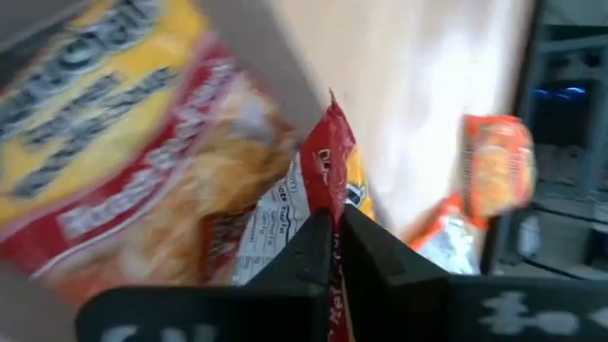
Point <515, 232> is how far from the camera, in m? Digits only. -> 2.70
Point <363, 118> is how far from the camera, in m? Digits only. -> 0.26
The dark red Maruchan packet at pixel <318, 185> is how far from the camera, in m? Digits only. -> 0.11
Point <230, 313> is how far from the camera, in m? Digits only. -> 0.04
